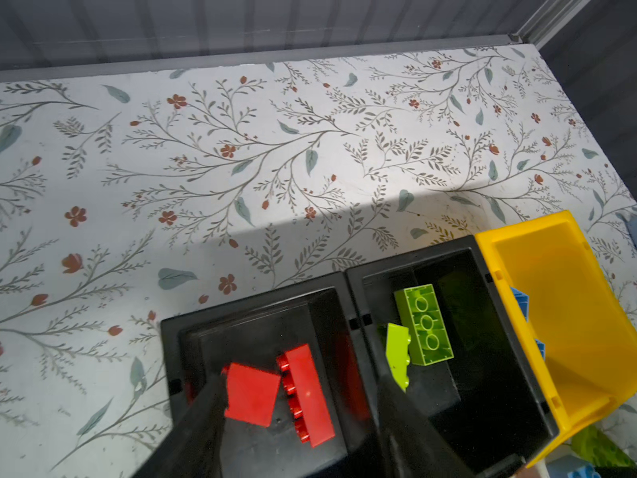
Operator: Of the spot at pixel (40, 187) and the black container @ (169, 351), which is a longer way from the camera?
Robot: the spot at pixel (40, 187)
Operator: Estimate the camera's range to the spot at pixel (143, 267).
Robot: roughly 22 cm
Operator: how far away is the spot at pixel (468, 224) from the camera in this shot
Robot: roughly 34 cm
